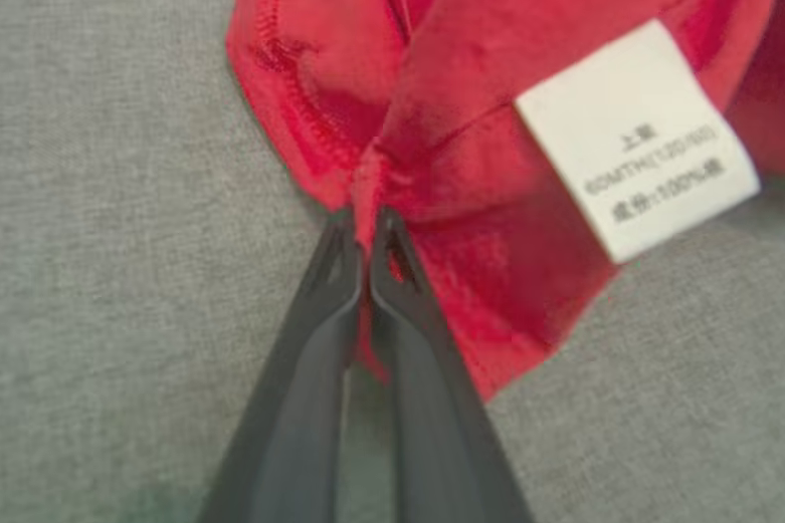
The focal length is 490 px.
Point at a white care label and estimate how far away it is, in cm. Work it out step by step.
Pixel: (636, 138)
Opposite edges: (586, 58), (691, 227)
Size in the image = √((691 - 586)² + (227 - 58)²) = 199 px
True size ≈ 3.1 cm
Distance from the camera = focal length · true size / size in the image = 490 · 3.1 / 199 = 7.6 cm
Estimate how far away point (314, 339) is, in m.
0.07
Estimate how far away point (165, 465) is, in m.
0.09
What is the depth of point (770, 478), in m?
0.11
